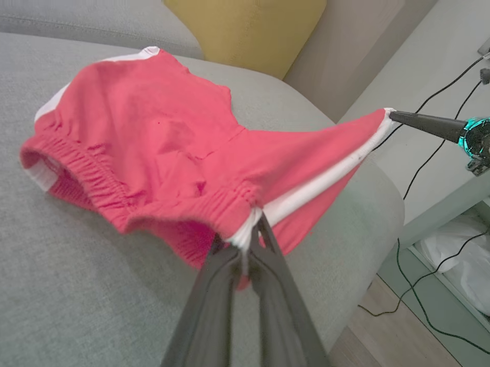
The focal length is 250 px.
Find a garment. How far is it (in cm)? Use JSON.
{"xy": [161, 150], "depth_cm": 22.1}
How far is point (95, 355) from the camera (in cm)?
13.8
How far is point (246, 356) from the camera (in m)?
0.182
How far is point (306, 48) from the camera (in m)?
0.849
